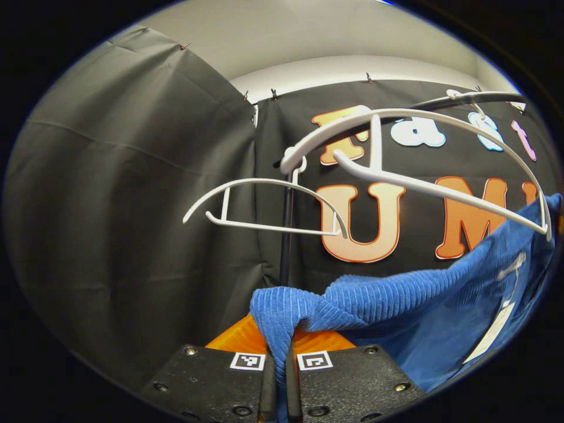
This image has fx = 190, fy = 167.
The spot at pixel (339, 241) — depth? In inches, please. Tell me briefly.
Around 24.8 inches.
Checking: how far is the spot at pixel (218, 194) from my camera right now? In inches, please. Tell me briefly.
Close to 25.7 inches.
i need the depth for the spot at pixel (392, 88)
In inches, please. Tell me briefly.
Maybe 22.8 inches.
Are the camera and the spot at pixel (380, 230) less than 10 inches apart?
no
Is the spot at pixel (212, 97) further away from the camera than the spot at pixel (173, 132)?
yes
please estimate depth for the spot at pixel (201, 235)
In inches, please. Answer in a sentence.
The depth is 21.7 inches.
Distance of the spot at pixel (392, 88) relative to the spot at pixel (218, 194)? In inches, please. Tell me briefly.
Estimated: 37.5 inches.
